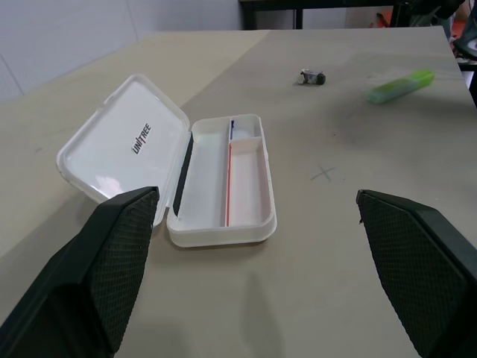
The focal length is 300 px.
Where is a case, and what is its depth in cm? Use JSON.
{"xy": [209, 169], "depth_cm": 30.3}
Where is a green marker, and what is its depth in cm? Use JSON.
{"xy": [421, 78], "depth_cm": 42.3}
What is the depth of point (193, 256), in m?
0.23
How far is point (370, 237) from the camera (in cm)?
9.5
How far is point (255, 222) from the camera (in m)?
0.24
